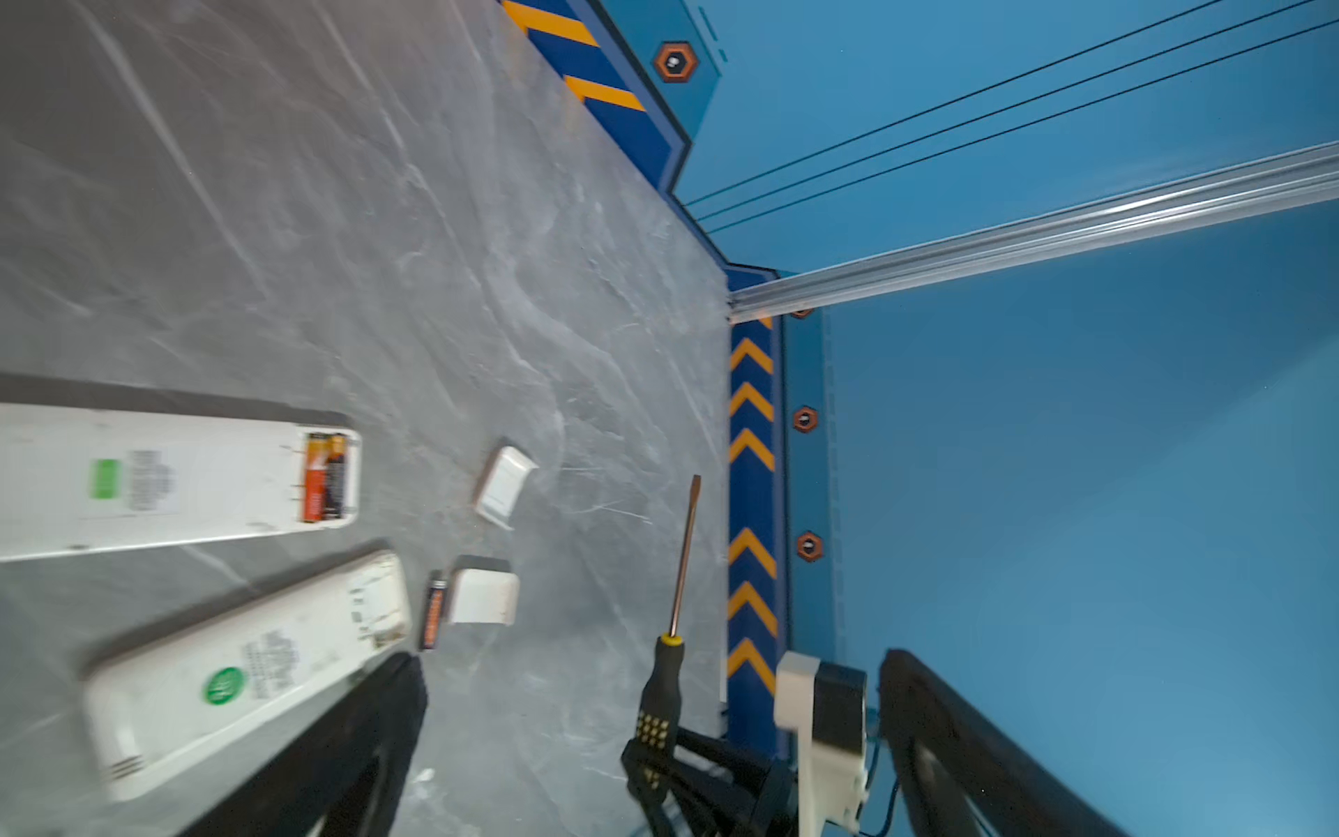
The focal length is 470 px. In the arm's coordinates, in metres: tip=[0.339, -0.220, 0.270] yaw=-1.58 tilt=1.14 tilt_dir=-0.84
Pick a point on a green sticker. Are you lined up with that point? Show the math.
Green sticker: pixel (225, 684)
Going straight down, the gripper lands at: (190, 583)
Error right in the picture ≈ 0.012 m
Error up in the picture ≈ -0.043 m
Picture right, in the arm's axes = (cos(yaw), sin(yaw)) = (cos(-1.58), sin(-1.58)) = (-0.009, -1.000)
Picture up, in the arm's axes = (-sin(yaw), cos(yaw)) = (1.000, -0.009)
Move = error right × picture right + error up × picture up = 0.012 × (-0.009, -1.000) + (-0.043) × (1.000, -0.009) = (-0.043, -0.012) m
Target = tip + move = (0.339, -0.220) + (-0.043, -0.012) = (0.296, -0.232) m
Distance to move = √((-0.043)² + (-0.012)²) = 0.045 m
Lined up (within 0.02 m)? 0.045 ≥ 0.02, so no
